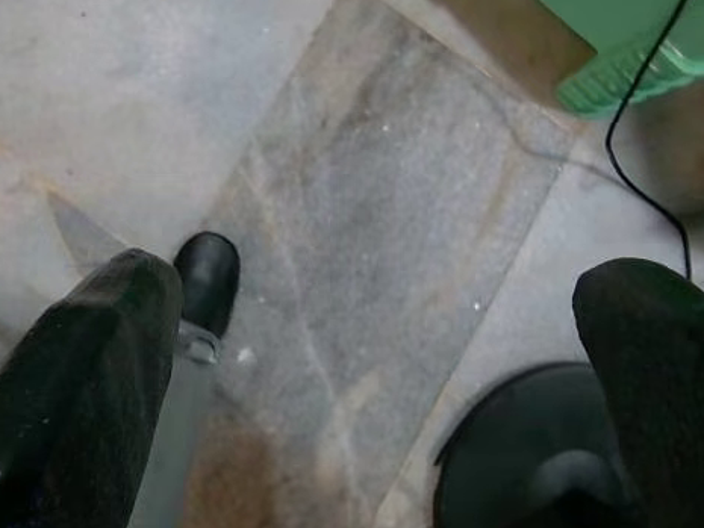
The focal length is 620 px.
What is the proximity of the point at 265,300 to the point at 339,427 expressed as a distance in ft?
0.525

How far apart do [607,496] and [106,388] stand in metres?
0.753

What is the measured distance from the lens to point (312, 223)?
0.655 meters

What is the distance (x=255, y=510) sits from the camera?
0.657 meters

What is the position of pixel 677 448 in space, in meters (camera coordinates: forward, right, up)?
(0.077, 0.040, -0.023)

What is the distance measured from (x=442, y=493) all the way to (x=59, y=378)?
671 mm

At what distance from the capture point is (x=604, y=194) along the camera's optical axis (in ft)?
2.338

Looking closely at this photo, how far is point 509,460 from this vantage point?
68.7 centimetres

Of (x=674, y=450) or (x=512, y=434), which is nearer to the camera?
(x=674, y=450)

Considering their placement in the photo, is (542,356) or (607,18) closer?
(607,18)

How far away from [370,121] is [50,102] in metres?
0.332

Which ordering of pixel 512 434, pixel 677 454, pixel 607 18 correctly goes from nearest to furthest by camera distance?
1. pixel 677 454
2. pixel 607 18
3. pixel 512 434

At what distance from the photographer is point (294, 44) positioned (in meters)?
0.645

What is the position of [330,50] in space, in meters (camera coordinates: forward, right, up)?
(0.652, -0.023, 0.231)

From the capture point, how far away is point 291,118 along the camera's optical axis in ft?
2.124

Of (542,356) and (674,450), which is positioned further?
(542,356)

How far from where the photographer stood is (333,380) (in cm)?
66.6

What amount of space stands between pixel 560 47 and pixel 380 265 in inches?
12.80

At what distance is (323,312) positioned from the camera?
0.661 m

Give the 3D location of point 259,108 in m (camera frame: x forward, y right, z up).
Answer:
(0.641, -0.098, 0.166)

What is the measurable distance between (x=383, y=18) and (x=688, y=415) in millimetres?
653

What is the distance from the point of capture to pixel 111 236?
620 millimetres

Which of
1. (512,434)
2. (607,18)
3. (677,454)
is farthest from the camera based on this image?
(512,434)
